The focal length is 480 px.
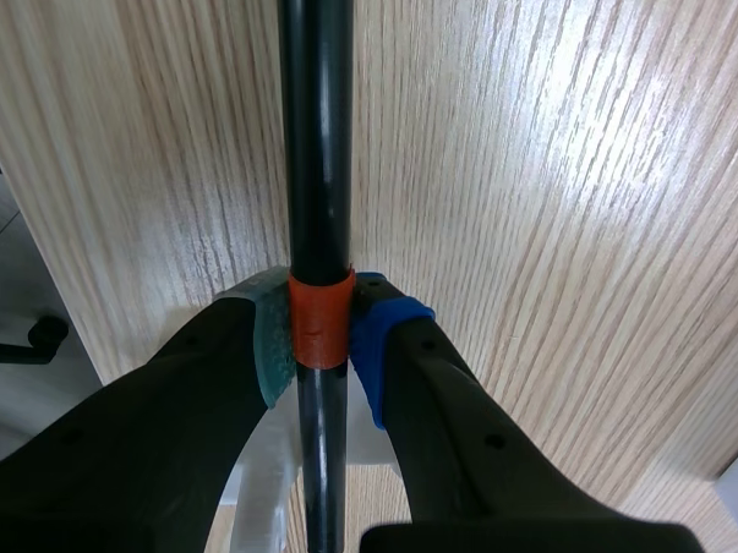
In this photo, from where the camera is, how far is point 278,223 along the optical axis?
0.115 metres

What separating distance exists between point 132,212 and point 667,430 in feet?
0.646

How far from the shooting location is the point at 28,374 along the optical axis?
1179mm

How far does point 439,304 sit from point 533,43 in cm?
6.9

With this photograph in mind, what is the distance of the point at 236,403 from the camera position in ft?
0.296

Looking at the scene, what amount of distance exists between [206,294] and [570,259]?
98 millimetres

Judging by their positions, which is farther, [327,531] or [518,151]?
[327,531]

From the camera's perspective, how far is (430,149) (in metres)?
0.105

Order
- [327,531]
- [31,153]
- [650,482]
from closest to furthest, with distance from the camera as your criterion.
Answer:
[31,153]
[327,531]
[650,482]

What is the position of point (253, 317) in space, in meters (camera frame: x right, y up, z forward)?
(-0.023, -0.008, 0.095)

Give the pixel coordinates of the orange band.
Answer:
(318, 312)

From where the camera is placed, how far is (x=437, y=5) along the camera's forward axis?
0.087 m

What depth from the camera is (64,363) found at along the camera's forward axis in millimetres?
1145

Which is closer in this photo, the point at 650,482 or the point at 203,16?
the point at 203,16

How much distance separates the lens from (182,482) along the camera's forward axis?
7.0cm

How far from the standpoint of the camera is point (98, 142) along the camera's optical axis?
0.329 ft

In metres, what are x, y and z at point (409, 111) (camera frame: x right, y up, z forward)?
(0.008, 0.034, 0.100)

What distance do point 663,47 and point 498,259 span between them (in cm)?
5.8
